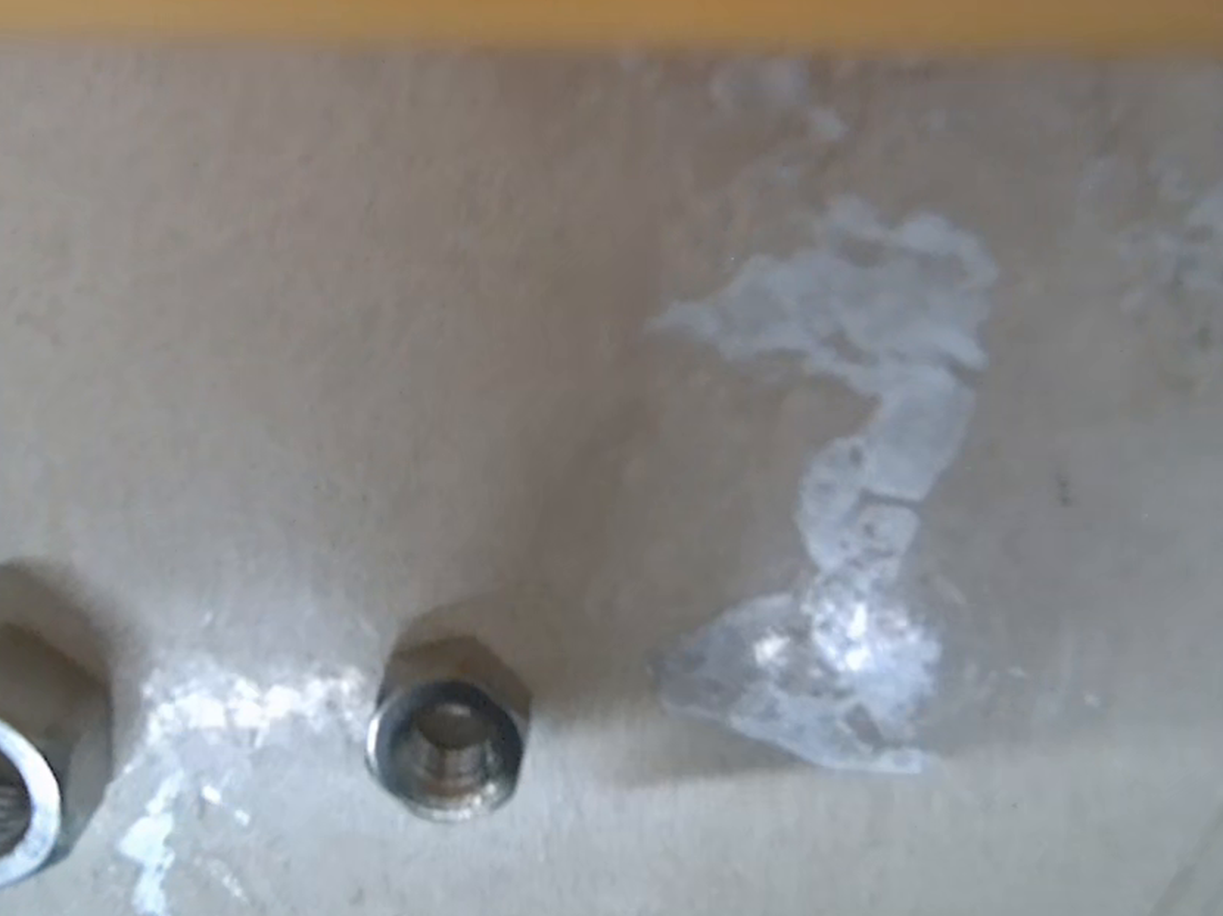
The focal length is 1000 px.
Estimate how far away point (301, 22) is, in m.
0.093
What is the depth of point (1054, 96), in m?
0.094
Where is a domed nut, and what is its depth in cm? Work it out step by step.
Position in the image: (451, 714)
Endpoints: (374, 712), (525, 745)
Size in the image = √((525 − 374)² + (745 − 712)²) = 155 px
Actual size ≈ 1.7 cm
Distance = focal length × actual size / size in the image = 1000 × 1.7 / 155 = 11.0 cm
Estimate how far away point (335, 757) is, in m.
0.121
